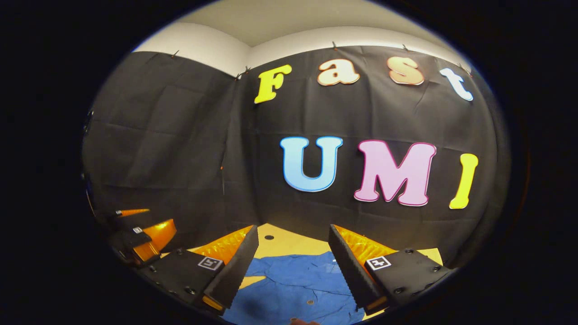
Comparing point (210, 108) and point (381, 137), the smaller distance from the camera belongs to point (381, 137).
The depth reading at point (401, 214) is 0.468 metres.
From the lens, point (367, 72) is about 0.507 metres away.
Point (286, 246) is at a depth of 0.629 metres.
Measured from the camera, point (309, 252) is 0.574 metres away.
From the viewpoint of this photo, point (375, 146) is 0.534 metres away.
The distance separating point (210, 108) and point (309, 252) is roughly 1.214 metres.
